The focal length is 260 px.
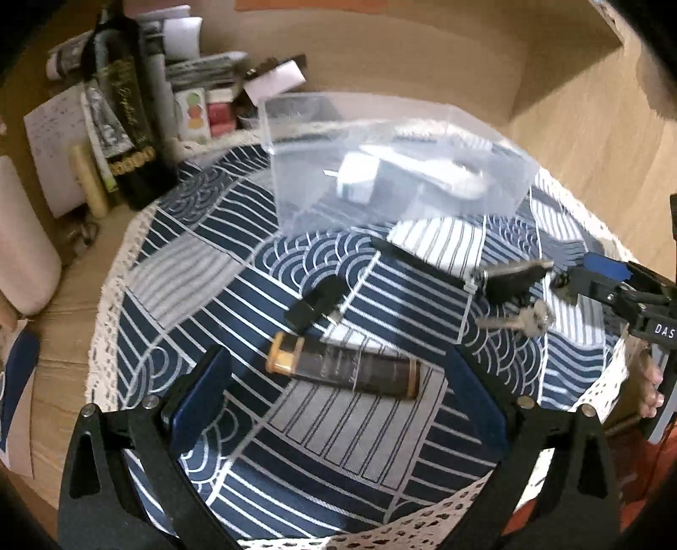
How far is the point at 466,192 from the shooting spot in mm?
198

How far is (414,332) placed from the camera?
0.147 m

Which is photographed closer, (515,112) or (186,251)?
(186,251)

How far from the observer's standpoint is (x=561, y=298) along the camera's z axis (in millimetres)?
168

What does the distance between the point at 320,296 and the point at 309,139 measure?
8.62 inches

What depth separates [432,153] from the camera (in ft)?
0.515

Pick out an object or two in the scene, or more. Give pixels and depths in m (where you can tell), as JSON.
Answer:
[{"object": "clear plastic box", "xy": [381, 169]}, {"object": "patterned blue-and-white cloth", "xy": [237, 262], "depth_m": 0.168}, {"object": "white plug adapter", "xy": [356, 180], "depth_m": 0.162}]

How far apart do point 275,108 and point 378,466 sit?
316 millimetres

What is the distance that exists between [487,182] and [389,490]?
23.6 centimetres

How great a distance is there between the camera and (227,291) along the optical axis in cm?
15.4

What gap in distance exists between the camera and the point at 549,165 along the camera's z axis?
325 mm

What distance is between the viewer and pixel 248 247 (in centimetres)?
17.4

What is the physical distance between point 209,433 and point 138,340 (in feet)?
0.233

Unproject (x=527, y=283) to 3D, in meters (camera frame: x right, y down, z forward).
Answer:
(0.146, 0.007, 0.162)

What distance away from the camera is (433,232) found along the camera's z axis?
0.204 meters

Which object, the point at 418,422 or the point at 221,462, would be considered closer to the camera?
the point at 221,462

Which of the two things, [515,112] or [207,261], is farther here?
[515,112]

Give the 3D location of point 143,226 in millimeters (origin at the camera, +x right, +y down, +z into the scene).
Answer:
(-178, -43, 187)
